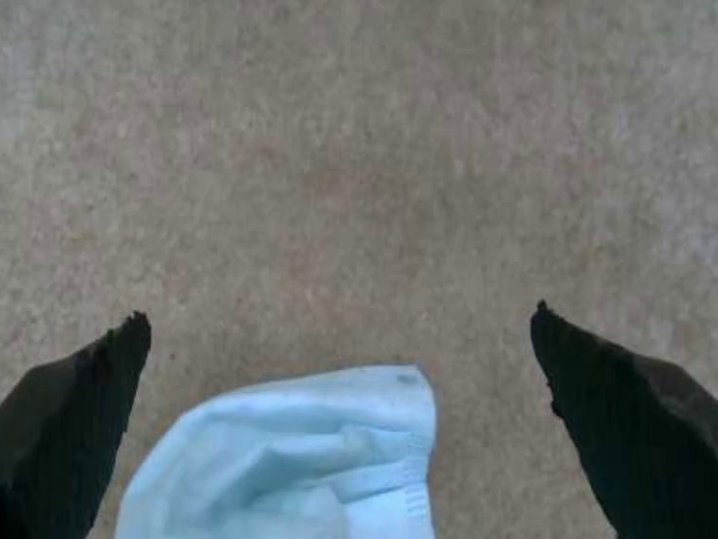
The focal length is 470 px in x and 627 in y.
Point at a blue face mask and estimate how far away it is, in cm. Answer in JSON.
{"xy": [273, 518], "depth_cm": 14.4}
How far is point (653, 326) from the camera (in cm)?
20.0
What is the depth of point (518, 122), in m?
0.204
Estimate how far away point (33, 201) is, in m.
0.183
